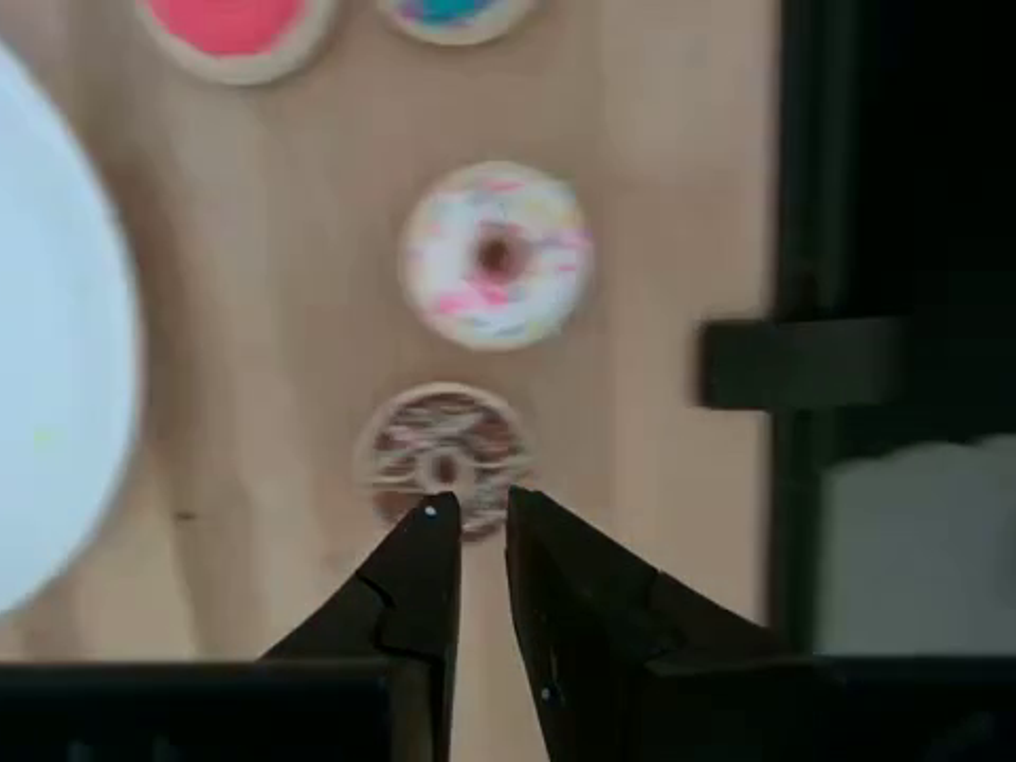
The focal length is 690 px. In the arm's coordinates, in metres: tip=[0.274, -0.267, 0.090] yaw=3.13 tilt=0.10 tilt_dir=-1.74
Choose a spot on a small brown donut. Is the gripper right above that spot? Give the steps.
Small brown donut: pixel (445, 443)
Going straight down, the gripper lands at: (443, 371)
Error right in the picture ~ 0.001 m
Error up in the picture ~ -0.022 m
Picture right, in the arm's axes = (cos(yaw), sin(yaw)) = (cos(3.13), sin(3.13)) = (-1.000, 0.012)
Picture up, in the arm's axes = (-sin(yaw), cos(yaw)) = (-0.012, -1.000)
Move = error right * picture right + error up * picture up = 0.001 * (-1.000, 0.012) + (-0.022) * (-0.012, -1.000) = (-0.001, 0.022) m
Target = tip + move = (0.274, -0.267) + (-0.001, 0.022) = (0.273, -0.245) m
Length of the move = sqrt((-0.001)**2 + 0.022**2) = 0.022 m
Lined up (within 0.02 m)? 0.022 >= 0.02, so no
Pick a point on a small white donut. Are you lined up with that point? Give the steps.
Small white donut: pixel (496, 252)
Going straight down, the gripper lands at: (443, 371)
Error right in the picture ~ 0.015 m
Error up in the picture ~ 0.035 m
Picture right, in the arm's axes = (cos(yaw), sin(yaw)) = (cos(3.13), sin(3.13)) = (-1.000, 0.012)
Picture up, in the arm's axes = (-sin(yaw), cos(yaw)) = (-0.012, -1.000)
Move = error right * picture right + error up * picture up = 0.015 * (-1.000, 0.012) + 0.035 * (-0.012, -1.000) = (-0.015, -0.035) m
Target = tip + move = (0.274, -0.267) + (-0.015, -0.035) = (0.259, -0.302) m
Length of the move = sqrt((-0.015)**2 + (-0.035)**2) = 0.038 m
Lined up (within 0.02 m)? 0.038 >= 0.02, so no
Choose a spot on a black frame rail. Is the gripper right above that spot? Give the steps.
Black frame rail: pixel (820, 318)
Going straight down, the gripper lands at: (443, 371)
Error right in the picture ~ 0.107 m
Error up in the picture ~ 0.017 m
Picture right, in the arm's axes = (cos(yaw), sin(yaw)) = (cos(3.13), sin(3.13)) = (-1.000, 0.012)
Picture up, in the arm's axes = (-sin(yaw), cos(yaw)) = (-0.012, -1.000)
Move = error right * picture right + error up * picture up = 0.107 * (-1.000, 0.012) + 0.017 * (-0.012, -1.000) = (-0.107, -0.016) m
Target = tip + move = (0.274, -0.267) + (-0.107, -0.016) = (0.167, -0.283) m
Length of the move = sqrt((-0.107)**2 + (-0.016)**2) = 0.108 m
Lined up (within 0.02 m)? 0.108 >= 0.02, so no
